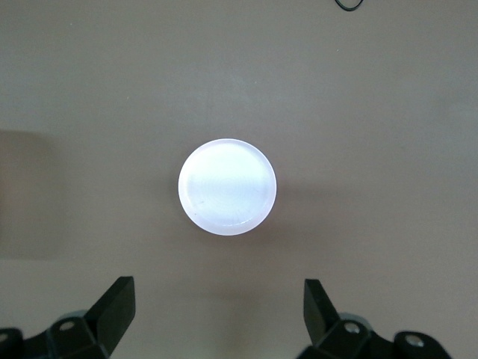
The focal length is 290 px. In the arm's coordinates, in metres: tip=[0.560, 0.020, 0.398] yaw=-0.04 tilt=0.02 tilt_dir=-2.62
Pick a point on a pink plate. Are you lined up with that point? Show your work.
Pink plate: pixel (227, 187)
Spot straight below the gripper: (236, 186)
Offset right in the image ≈ -0.017 m
Offset up in the image ≈ -0.002 m
Image right, in the arm's axes = (cos(yaw), sin(yaw)) = (cos(-0.04), sin(-0.04)) = (0.999, -0.040)
Image up, in the arm's axes = (-sin(yaw), cos(yaw)) = (0.040, 0.999)
Move = offset right × image right + offset up × image up = -0.017 × (0.999, -0.040) + (-0.002) × (0.040, 0.999) = (-0.017, -0.001) m
Goal = tip + move = (0.560, 0.020) + (-0.017, -0.001) = (0.543, 0.019) m
Distance to move = √((-0.017)² + (-0.001)²) = 0.017 m
Lined up (within 0.02 m)? 0.017 < 0.02, so yes
